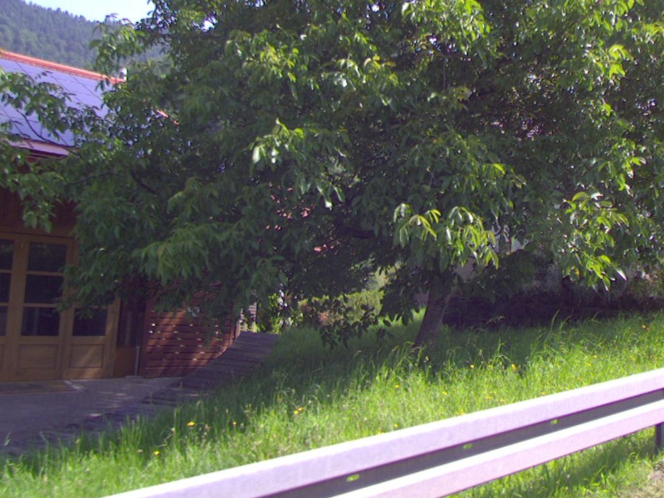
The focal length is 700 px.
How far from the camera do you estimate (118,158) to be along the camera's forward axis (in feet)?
29.0

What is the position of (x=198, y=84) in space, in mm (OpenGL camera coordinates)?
(-1641, 1969, -8766)

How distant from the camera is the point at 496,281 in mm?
8732

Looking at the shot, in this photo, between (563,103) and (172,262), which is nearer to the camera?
(172,262)

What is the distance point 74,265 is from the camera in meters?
11.5

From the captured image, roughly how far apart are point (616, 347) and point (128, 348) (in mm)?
14342

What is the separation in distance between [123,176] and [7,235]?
31.7 feet

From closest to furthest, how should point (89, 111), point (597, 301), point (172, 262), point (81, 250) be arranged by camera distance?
point (172, 262), point (89, 111), point (81, 250), point (597, 301)

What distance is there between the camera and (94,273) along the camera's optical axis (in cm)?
968

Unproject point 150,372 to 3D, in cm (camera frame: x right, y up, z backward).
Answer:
(-489, -323, -1931)

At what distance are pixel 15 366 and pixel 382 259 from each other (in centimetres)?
1157

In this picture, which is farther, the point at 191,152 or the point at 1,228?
the point at 1,228

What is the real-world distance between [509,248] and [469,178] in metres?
1.65

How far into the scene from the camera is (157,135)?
30.3 feet

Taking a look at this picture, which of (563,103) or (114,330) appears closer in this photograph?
(563,103)

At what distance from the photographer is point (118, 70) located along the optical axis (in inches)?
351

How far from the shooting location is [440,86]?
802 cm

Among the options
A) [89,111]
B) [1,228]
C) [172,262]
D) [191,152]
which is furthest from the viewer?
[1,228]

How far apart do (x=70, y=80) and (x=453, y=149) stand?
1816 centimetres

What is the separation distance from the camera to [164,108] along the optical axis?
34.7 ft

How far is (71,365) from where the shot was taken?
18.1 m

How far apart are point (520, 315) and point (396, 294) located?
8185mm

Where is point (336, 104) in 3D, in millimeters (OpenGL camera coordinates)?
(63, 1583, -8019)
